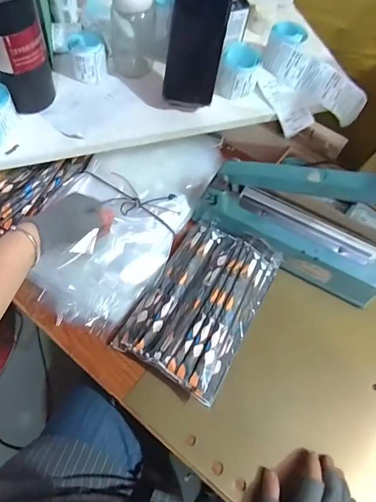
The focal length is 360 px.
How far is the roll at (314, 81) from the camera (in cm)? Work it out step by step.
Edges: (269, 34), (360, 112)
Actual span ≈ 20.0 cm
Apparent span = sqrt((360 - 269)^2 + (112 - 34)^2) = 120 px
Depth = focal length * actual span / apparent span = 360 * 20.0 / 120 = 60.0 cm
